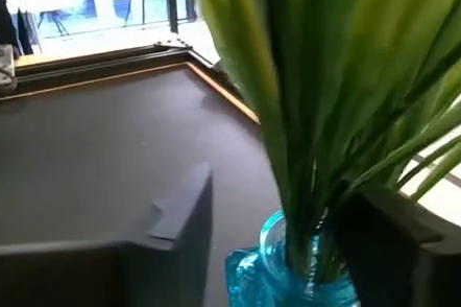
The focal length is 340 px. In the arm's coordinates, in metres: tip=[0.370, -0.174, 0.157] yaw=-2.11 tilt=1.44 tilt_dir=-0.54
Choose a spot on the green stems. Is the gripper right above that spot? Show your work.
Green stems: pixel (312, 171)
Spot straight below the gripper: below the image
Error right in the image ≈ 0.005 m
Error up in the image ≈ -0.017 m (measured parallel to the ground, though from here the point appears above the landing spot)
Image right, in the arm's axes = (cos(yaw), sin(yaw)) = (cos(-2.11), sin(-2.11)) = (-0.513, -0.858)
Image up, in the arm's axes = (-sin(yaw), cos(yaw)) = (0.858, -0.513)
Move = error right × image right + error up × image up = 0.005 × (-0.513, -0.858) + (-0.017) × (0.858, -0.513) = (-0.017, 0.004) m
New position = tip + move = (0.370, -0.174) + (-0.017, 0.004) = (0.353, -0.170) m
Distance to move = √((-0.017)² + 0.004²) = 0.017 m
Lined up (within 0.02 m)? 0.017 < 0.02, so yes
